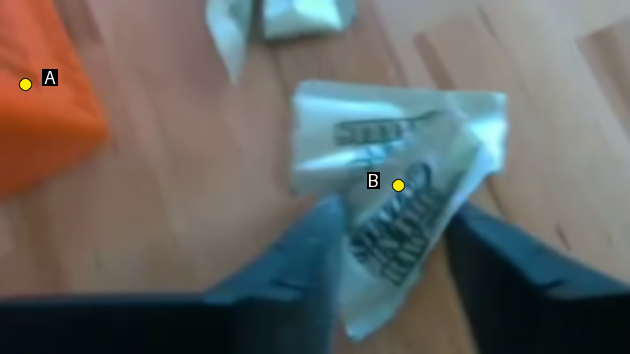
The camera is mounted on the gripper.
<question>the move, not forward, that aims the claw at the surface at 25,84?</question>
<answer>left: 0.080 metres; up: 0.039 metres</answer>
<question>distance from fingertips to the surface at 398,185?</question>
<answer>around 0.013 metres</answer>
